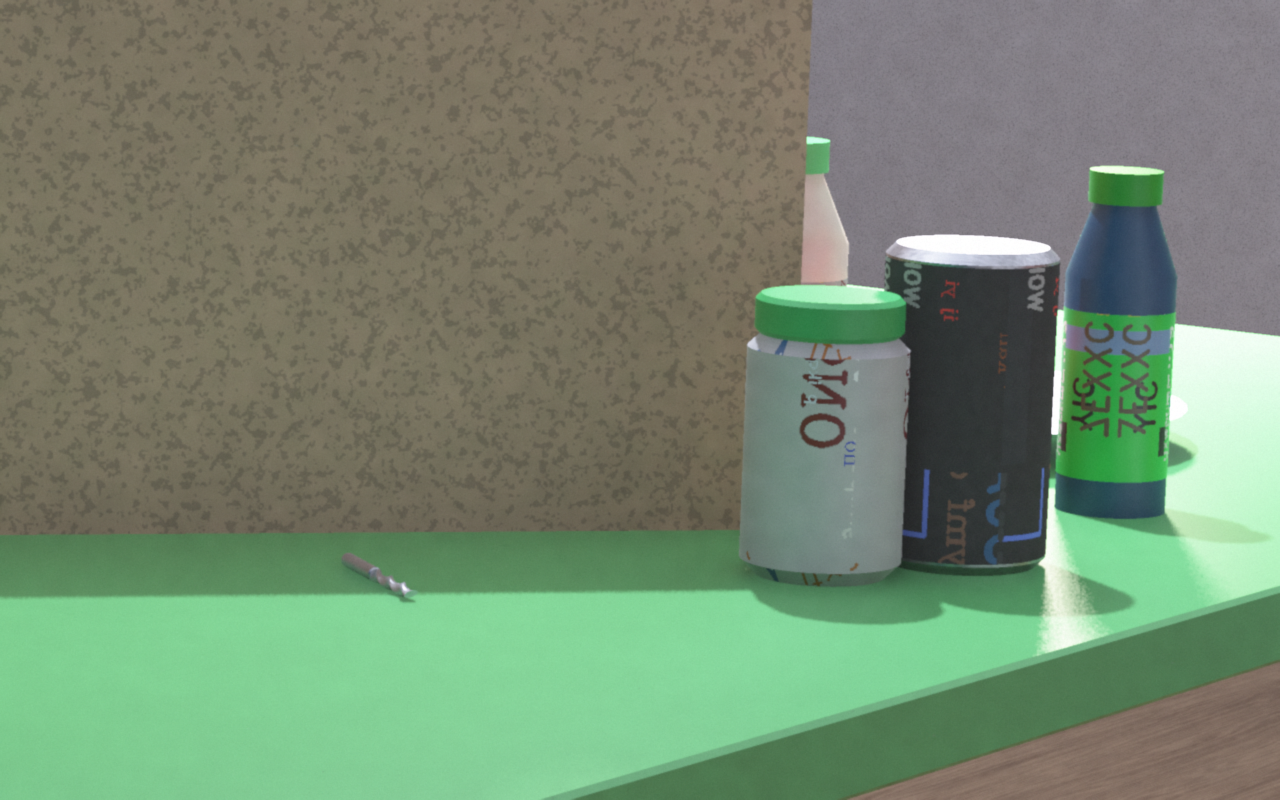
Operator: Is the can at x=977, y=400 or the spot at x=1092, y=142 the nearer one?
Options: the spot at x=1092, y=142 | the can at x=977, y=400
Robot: the can at x=977, y=400
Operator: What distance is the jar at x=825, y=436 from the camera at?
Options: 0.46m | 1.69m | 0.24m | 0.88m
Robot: 1.69m
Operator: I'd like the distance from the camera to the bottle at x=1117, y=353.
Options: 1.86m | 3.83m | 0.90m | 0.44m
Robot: 1.86m
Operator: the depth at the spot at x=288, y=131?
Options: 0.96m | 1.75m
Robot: 1.75m
